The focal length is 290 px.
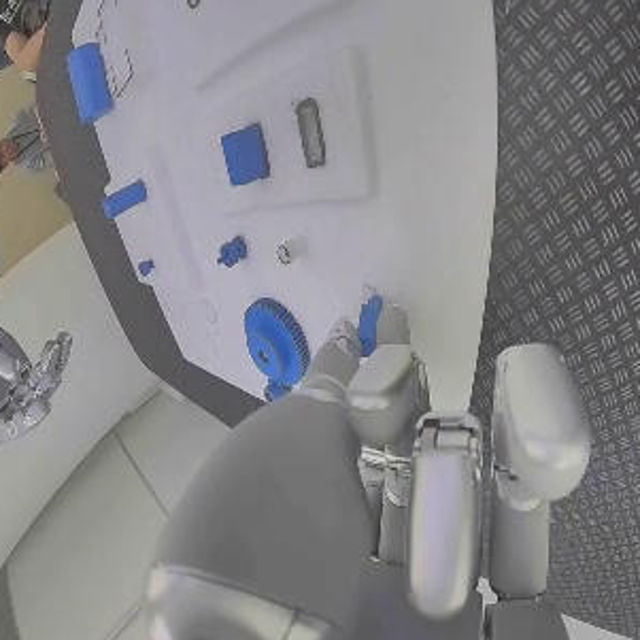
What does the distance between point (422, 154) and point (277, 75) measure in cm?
7.2

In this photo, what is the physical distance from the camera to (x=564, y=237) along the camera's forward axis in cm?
9.0

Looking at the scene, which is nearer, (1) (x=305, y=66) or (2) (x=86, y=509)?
(1) (x=305, y=66)

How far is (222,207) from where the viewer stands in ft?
0.613

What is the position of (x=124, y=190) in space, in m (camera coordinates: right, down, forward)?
(-0.163, -0.094, 0.210)

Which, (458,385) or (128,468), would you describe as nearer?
(458,385)

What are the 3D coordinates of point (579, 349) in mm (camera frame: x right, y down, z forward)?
(115, 5, 98)

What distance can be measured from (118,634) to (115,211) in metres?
1.163

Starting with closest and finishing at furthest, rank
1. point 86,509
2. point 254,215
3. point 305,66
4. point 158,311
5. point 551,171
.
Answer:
point 551,171 < point 305,66 < point 254,215 < point 158,311 < point 86,509

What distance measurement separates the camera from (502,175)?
98mm

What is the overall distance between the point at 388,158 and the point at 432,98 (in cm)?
2.7

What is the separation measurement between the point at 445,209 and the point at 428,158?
1.8 centimetres

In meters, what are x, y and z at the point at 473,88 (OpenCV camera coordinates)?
(0.052, -0.069, 0.086)

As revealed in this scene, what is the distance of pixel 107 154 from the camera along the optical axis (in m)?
0.271

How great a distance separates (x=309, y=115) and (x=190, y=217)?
0.461ft

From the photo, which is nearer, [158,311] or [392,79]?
[392,79]

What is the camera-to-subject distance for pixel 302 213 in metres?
0.153

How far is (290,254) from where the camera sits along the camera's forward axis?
0.504ft

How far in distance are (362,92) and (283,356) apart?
140 millimetres

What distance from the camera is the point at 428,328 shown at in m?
0.140

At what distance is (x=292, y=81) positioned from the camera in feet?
0.387

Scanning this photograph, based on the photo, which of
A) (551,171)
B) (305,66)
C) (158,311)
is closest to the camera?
(551,171)

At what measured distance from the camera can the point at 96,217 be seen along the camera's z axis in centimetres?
40.0
